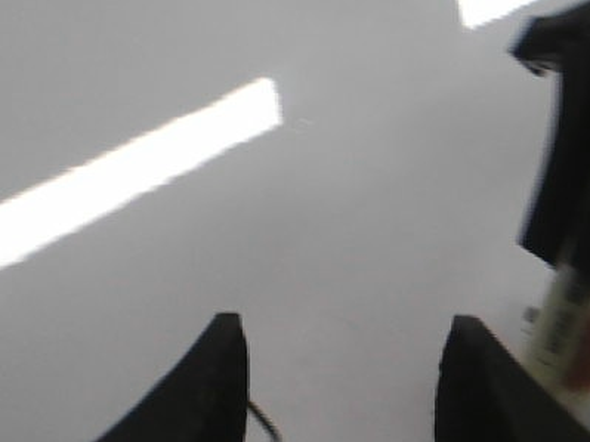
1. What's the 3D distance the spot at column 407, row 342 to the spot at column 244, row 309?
80mm
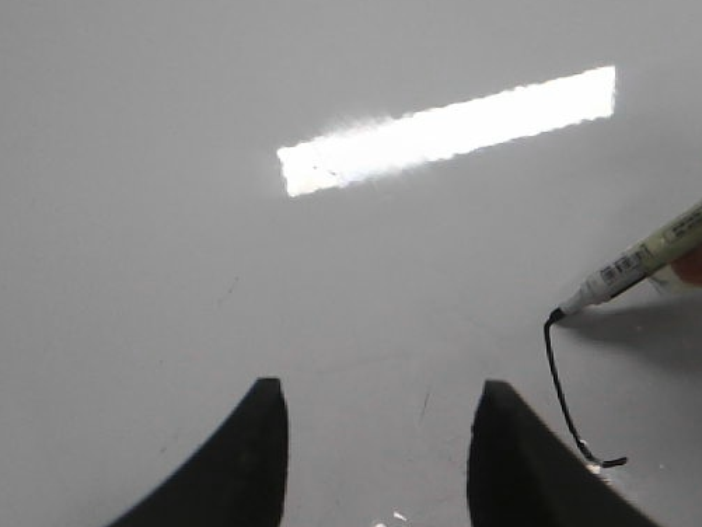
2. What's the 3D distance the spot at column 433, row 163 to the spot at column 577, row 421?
141mm
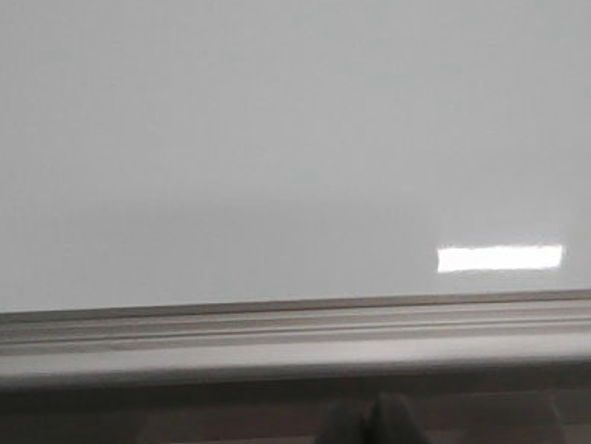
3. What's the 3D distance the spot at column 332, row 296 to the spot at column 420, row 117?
53mm
